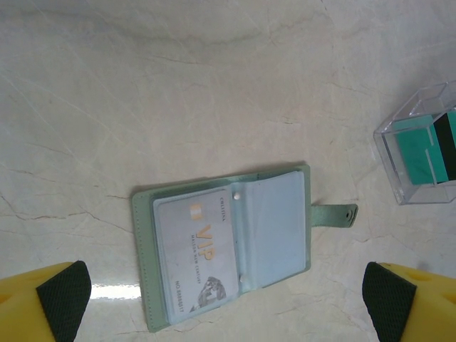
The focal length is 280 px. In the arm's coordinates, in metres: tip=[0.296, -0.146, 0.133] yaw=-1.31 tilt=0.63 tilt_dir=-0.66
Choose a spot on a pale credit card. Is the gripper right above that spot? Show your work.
Pale credit card: at (197, 249)
Spot straight below the gripper: (143, 211)
Gap right in the image ≈ 0.037 m
Gap up in the image ≈ -0.032 m
Image right, in the arm's axes = (cos(yaw), sin(yaw)) = (cos(-1.31), sin(-1.31)) = (0.258, -0.966)
Image up, in the arm's axes = (-sin(yaw), cos(yaw)) = (0.966, 0.258)
Move = gap right × image right + gap up × image up = 0.037 × (0.258, -0.966) + (-0.032) × (0.966, 0.258) = (-0.021, -0.044) m
New position = tip + move = (0.296, -0.146) + (-0.021, -0.044) = (0.275, -0.190) m
Length of the move = √((-0.021)² + (-0.044)²) = 0.049 m
Lined up (within 0.02 m)? 0.049 ≥ 0.02, so no
